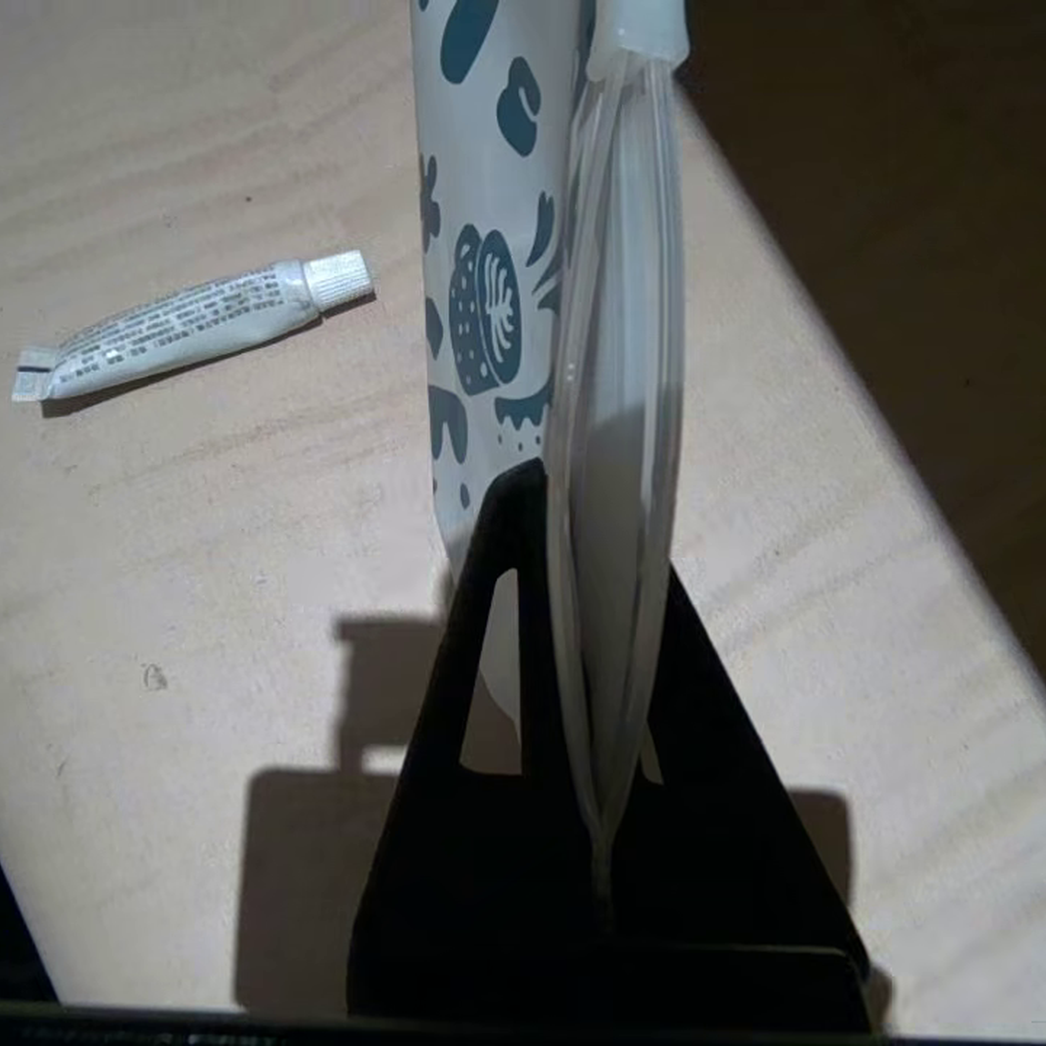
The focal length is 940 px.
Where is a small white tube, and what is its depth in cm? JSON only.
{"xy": [231, 314], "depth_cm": 18.7}
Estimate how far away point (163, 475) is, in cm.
19.3
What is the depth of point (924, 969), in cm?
17.6
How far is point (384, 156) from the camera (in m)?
0.203
